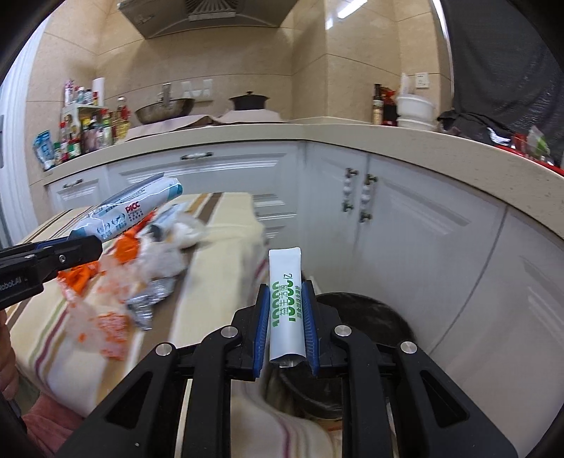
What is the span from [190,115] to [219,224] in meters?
1.08

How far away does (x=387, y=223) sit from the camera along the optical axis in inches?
16.93

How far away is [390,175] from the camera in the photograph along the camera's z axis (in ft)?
1.29

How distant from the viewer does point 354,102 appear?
31.84 inches

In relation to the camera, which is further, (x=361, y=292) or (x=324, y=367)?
(x=361, y=292)

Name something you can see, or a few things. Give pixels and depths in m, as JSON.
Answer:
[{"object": "white sachet", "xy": [286, 310], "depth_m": 0.108}]

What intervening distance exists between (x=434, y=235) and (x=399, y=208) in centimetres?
9.9

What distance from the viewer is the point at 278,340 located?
0.10 meters

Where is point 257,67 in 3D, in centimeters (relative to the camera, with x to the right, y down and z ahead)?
(-17.0, -103.1, 101.5)

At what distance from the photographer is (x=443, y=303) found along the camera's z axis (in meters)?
0.29

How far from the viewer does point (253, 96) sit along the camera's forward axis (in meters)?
0.86

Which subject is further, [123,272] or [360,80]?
[360,80]

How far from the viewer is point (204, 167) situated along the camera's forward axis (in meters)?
0.72

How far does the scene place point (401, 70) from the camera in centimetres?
76.0

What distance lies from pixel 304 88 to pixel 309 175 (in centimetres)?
58.0

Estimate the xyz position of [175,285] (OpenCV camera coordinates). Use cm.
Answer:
(-11.9, 5.3, 21.0)

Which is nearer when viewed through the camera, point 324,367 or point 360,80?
point 324,367

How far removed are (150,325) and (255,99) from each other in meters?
1.02
